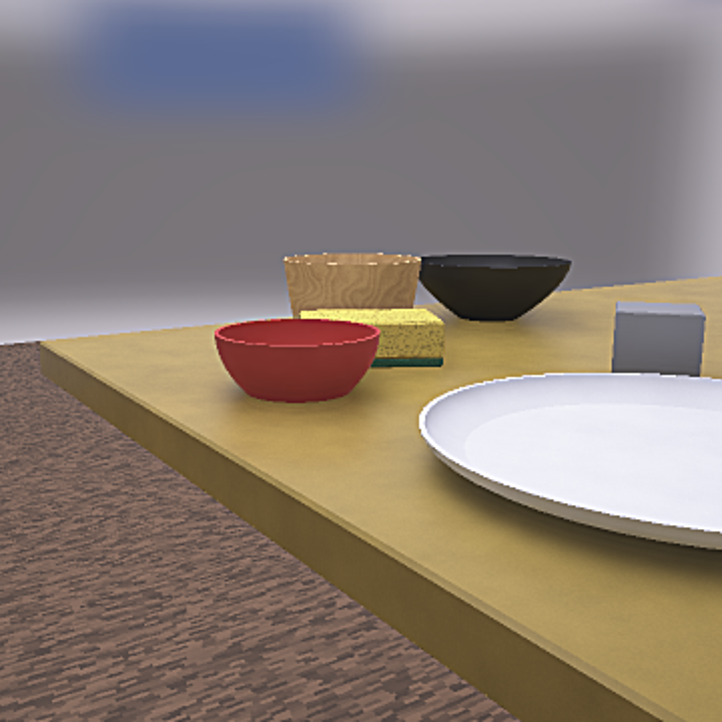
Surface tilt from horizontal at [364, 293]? 81°
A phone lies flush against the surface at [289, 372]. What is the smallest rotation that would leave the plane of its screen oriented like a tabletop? 68°
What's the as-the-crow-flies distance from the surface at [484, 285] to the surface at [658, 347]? 9.9 in
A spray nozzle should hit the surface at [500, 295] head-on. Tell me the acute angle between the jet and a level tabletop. 41°
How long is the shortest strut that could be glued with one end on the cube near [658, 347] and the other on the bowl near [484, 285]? 7.2 in
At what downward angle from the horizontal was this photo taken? 12°
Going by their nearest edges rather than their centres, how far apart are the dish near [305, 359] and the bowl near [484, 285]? 8.7 in
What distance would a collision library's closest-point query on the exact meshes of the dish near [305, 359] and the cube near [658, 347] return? 5.6 in
